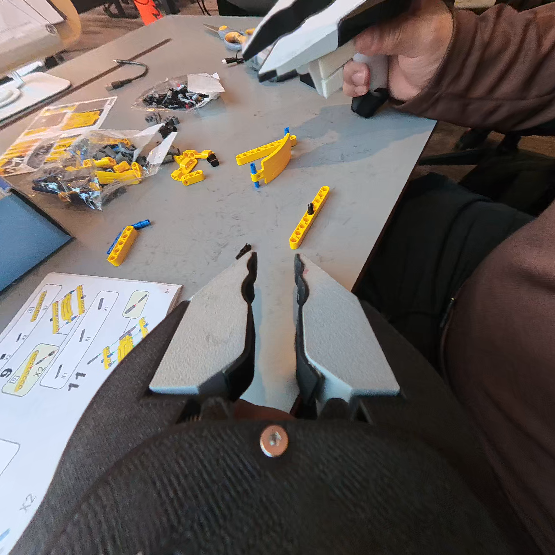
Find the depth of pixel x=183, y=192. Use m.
0.244 meters from the camera.
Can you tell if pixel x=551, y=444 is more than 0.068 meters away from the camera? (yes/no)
Yes.
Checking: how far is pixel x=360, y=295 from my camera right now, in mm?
287 millimeters from the camera.
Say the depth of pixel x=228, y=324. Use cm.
Approximately 8.3 centimeters.
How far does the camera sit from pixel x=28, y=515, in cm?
It's about 11.3 centimeters away.
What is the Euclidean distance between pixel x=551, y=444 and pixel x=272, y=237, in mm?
Estimated: 213 millimeters.
